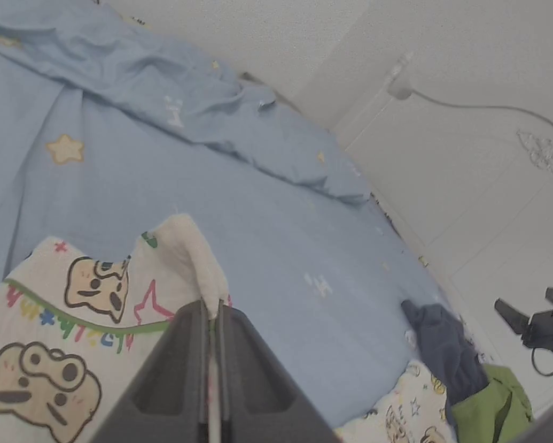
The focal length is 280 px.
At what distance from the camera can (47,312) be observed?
0.101 m

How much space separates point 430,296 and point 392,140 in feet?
2.137

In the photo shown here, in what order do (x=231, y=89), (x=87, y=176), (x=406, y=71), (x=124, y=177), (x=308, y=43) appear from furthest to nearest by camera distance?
1. (x=308, y=43)
2. (x=406, y=71)
3. (x=231, y=89)
4. (x=124, y=177)
5. (x=87, y=176)

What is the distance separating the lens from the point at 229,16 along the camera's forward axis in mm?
1113

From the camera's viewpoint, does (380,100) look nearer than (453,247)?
No

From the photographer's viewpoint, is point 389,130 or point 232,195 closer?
point 232,195

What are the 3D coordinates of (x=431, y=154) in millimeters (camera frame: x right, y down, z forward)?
(589, -223, 987)

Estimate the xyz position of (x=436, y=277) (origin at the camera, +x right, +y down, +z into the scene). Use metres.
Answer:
(0.539, 0.200, 0.910)

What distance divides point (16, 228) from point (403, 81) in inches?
53.62

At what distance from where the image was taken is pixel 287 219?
1.345ft

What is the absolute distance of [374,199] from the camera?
1065 millimetres

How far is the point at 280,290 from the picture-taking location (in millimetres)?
282

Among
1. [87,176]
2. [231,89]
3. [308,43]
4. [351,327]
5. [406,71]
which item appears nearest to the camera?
[87,176]

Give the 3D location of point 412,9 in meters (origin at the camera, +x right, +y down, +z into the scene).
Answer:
(0.757, -1.010, 1.123)

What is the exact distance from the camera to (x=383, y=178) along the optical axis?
3.643 ft

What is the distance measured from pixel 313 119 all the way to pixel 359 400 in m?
1.453

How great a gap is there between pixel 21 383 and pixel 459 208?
1100mm

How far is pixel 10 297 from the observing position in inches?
3.56

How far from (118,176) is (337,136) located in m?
1.224

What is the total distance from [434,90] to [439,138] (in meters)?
0.214

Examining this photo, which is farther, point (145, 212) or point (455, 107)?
point (455, 107)

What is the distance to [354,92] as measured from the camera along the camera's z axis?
1328mm

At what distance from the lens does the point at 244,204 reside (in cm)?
34.7
